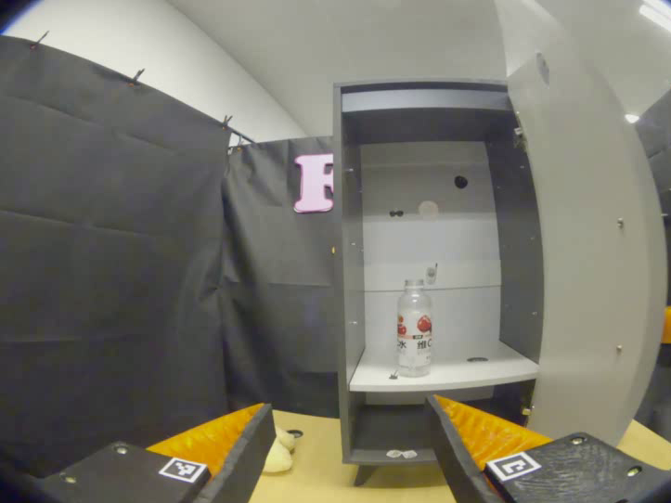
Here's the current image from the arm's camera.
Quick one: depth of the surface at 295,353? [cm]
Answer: about 109.8cm
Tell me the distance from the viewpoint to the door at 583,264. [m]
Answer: about 0.313m
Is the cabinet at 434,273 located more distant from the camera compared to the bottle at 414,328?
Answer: yep
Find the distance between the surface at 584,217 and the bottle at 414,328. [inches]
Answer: about 13.9in
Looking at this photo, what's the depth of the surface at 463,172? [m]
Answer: about 0.746m
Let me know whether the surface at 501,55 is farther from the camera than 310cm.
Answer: nope
